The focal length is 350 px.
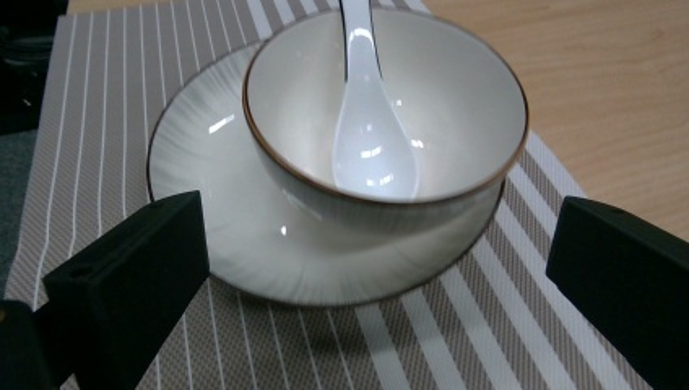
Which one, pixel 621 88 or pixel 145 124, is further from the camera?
pixel 621 88

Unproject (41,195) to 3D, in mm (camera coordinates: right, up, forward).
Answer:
(-169, 0, 195)

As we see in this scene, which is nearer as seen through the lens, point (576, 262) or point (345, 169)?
point (576, 262)

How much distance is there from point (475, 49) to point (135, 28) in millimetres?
269

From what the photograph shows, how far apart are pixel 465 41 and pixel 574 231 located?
0.379 ft

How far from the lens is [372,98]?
16.9cm

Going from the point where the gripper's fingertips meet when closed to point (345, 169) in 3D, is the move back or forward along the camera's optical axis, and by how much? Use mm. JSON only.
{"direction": "forward", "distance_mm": 51}

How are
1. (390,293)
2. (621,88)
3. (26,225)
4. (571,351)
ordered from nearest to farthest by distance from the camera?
(390,293), (571,351), (26,225), (621,88)

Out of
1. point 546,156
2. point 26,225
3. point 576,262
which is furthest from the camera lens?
point 546,156

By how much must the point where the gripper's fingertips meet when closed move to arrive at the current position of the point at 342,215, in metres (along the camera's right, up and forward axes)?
(-0.010, 0.000, 0.010)

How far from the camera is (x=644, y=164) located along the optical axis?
0.721 ft

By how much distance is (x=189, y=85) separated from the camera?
20.1cm

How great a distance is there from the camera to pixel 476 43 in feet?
0.53

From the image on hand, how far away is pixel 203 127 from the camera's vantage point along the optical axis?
0.20m

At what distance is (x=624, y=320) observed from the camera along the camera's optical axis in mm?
71

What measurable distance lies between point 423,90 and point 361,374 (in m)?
0.14

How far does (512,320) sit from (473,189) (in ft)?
0.28

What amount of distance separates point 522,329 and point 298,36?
0.564 feet

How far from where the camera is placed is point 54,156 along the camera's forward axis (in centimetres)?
21.1

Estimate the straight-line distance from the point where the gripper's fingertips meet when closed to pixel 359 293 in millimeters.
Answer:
43

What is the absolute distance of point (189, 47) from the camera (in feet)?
0.89

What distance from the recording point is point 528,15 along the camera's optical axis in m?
0.31

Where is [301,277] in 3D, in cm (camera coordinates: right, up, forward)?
(-2.0, -3.7, 15.9)

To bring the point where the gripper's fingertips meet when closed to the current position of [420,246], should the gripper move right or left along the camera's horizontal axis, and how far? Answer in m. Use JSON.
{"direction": "right", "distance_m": 0.026}

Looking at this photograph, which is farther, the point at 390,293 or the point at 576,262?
the point at 390,293

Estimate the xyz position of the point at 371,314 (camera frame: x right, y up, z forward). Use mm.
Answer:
(12, -56, 165)

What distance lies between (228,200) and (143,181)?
5.8cm
